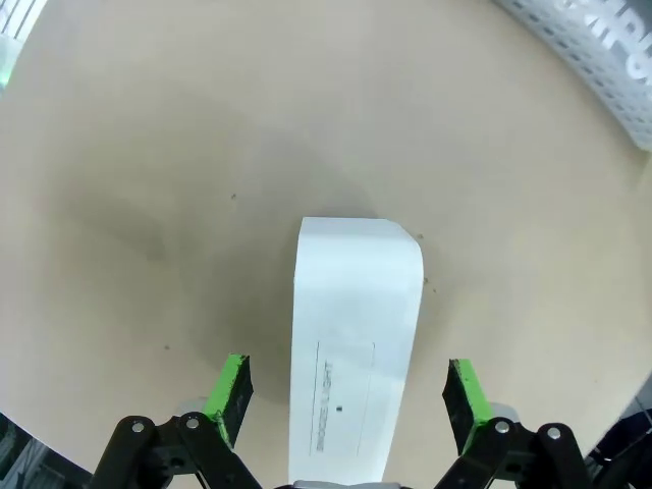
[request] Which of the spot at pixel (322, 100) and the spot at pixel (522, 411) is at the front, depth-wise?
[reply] the spot at pixel (322, 100)
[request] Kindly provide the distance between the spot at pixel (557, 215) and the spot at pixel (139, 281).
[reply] about 260 millimetres
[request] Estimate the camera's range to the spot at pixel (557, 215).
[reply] about 203 millimetres
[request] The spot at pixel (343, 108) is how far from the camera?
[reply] about 180 millimetres
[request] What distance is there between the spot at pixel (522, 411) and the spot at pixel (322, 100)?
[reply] about 264 millimetres
